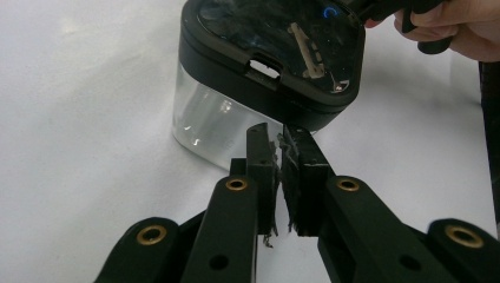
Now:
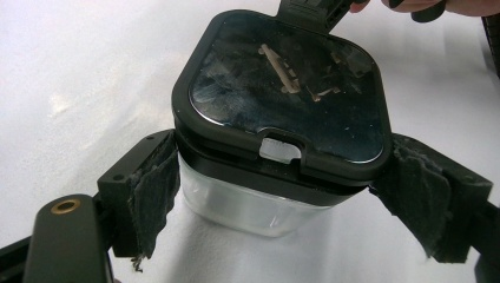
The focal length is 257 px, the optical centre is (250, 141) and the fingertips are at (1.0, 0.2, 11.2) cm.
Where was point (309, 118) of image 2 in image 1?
[293, 51]
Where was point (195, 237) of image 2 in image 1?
[174, 166]
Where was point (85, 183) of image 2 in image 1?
[81, 98]
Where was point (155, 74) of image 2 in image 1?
[164, 22]
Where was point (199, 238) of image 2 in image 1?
[178, 168]
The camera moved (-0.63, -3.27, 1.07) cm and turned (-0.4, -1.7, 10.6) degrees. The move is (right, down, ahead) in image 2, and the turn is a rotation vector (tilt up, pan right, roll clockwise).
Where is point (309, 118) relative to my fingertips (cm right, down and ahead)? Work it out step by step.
In image 1: (293, 51)
Lens distortion: small
Corrected for the turn = (293, 51) rotated by (0.4, 1.7, -10.6) degrees = (283, 41)
Disparity in y = 41 - 118 = -77 px
Pixels from centre = 41 - 141 = -100 px
Depth = (focal length · move down - pixels from centre · move ahead) / disparity = (257 · (-3.27) - (-100) · 1.07) / (-77) = (-840.39 - (-107)) / (-77) = -733.39 / (-77) = 9.5 cm
Right of the camera = (x - centre x) · depth / focal length = (309 - 250) · 9.5 / 257 = 2.2 cm
Down from the camera = (y - centre y) · depth / focal length = (118 - 141) · 9.5 / 257 = -0.9 cm
Offset = (right, down, depth) - fingertips = (2.2, -0.9, 9.5) - (1.0, 0.2, 11.2) = (1.2, -1.1, -1.7) cm
Is that point where the fingertips would close? maybe
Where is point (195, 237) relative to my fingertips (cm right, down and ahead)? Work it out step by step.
In image 1: (174, 166)
Lens distortion: small
Corrected for the turn = (174, 166) rotated by (0.4, 1.7, -10.6) degrees = (188, 177)
Disparity in y = 177 - 237 = -60 px
Pixels from centre = 177 - 141 = 36 px
Depth = (focal length · move down - pixels from centre · move ahead) / disparity = (257 · (-3.27) - 36 · 1.07) / (-60) = (-840.39 - 38.52) / (-60) = -878.91 / (-60) = 14.6 cm
Right of the camera = (x - centre x) · depth / focal length = (195 - 250) · 14.6 / 257 = -3.1 cm
Down from the camera = (y - centre y) · depth / focal length = (237 - 141) · 14.6 / 257 = 5.5 cm
Offset = (right, down, depth) - fingertips = (-3.1, 5.5, 14.6) - (1.0, 0.2, 11.2) = (-4.1, 5.3, 3.4) cm
Is that point where the fingertips would close? no
